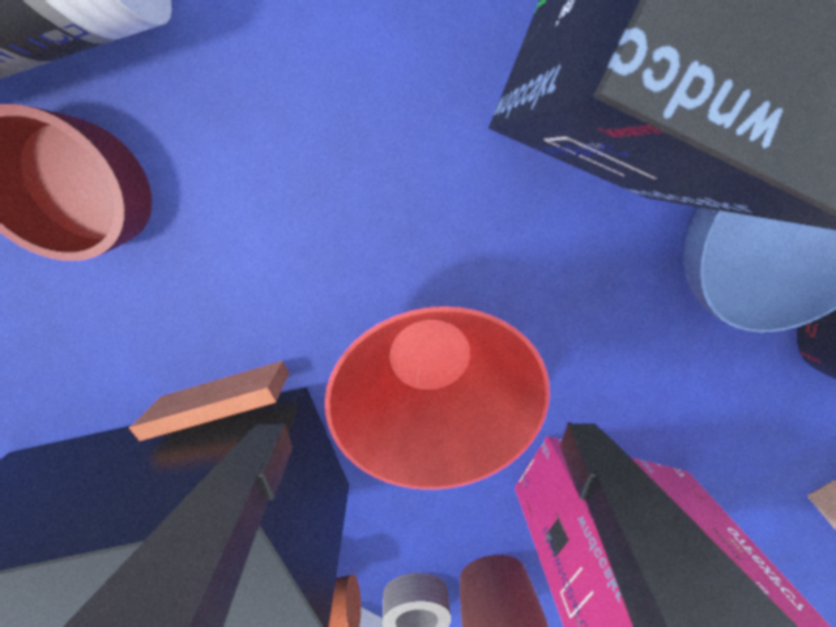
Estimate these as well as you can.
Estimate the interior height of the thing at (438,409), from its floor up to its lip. 42mm
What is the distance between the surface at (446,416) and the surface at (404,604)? 170mm
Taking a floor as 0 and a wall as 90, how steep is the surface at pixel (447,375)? 1 degree
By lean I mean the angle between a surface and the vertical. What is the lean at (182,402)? 0 degrees
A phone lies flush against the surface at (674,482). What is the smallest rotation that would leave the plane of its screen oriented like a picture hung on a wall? 0 degrees
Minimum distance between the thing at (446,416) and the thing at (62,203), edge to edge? 98mm
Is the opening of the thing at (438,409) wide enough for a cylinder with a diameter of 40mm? yes
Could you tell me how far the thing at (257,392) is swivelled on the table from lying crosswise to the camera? 17 degrees
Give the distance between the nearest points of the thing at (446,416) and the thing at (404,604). 151mm
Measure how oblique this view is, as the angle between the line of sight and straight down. 24 degrees
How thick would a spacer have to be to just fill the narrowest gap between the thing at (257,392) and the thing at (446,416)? 38mm
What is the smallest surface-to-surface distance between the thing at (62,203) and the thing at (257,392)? 76mm
